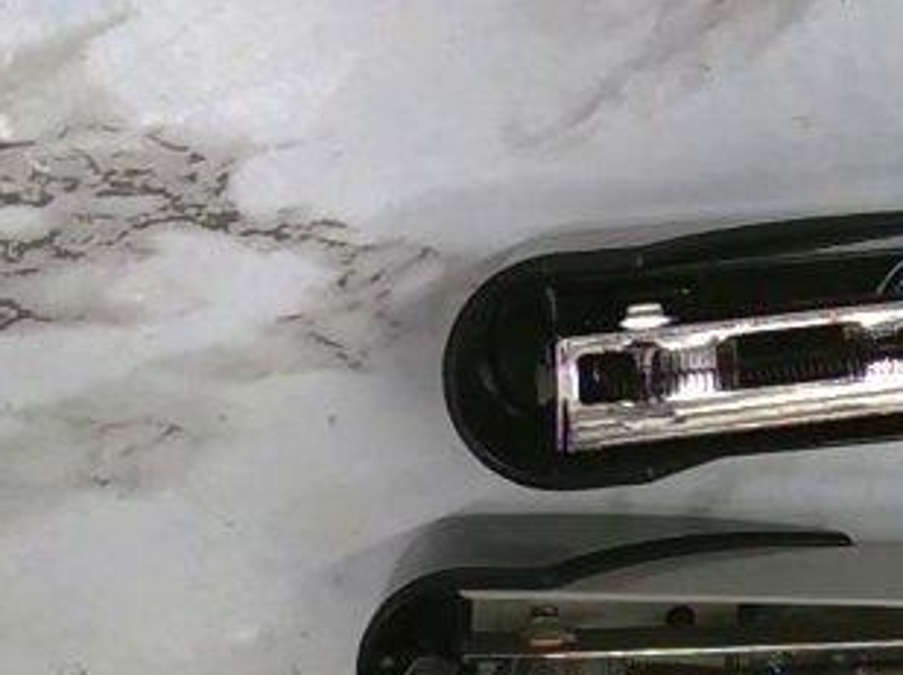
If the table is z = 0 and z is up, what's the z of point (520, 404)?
Its height is 0.026 m.

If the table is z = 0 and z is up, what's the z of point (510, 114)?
It's 0.000 m up.

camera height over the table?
The camera is at 0.164 m.

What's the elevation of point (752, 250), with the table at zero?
It's 0.021 m up.

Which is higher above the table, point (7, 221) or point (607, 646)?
It's point (607, 646).

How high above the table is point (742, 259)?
Its height is 0.023 m.

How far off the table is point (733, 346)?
Its height is 0.025 m.

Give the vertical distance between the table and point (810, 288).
It's 0.024 m up.

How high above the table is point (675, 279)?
Its height is 0.024 m.

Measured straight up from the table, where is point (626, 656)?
Its height is 0.022 m.

